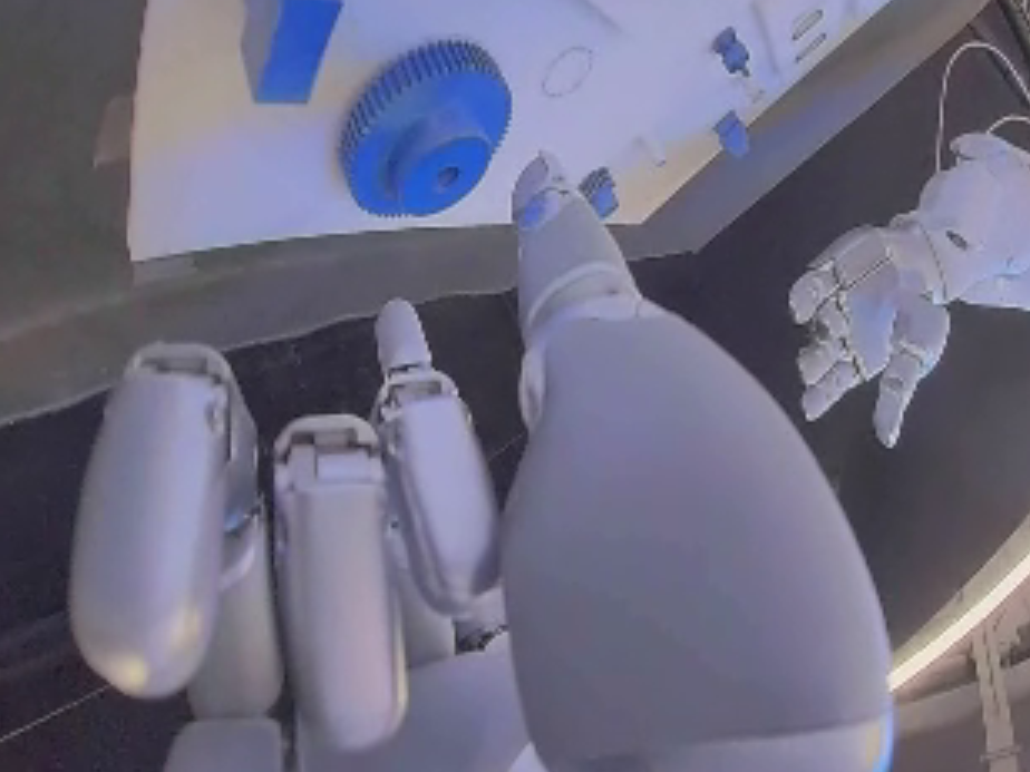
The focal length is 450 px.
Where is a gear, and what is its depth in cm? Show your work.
Position in the image: (426, 132)
Edge pixels: (355, 201), (494, 61)
Size in pixels = √((494 - 355)² + (201 - 61)²) = 197 px
Physical size ≈ 5.7 cm
Distance = focal length · physical size / size in pixels = 450 · 5.7 / 197 = 13.0 cm
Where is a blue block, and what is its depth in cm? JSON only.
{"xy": [292, 11], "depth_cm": 6.3}
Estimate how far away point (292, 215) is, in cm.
14.6
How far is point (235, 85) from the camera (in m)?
0.09
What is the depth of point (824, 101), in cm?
38.9
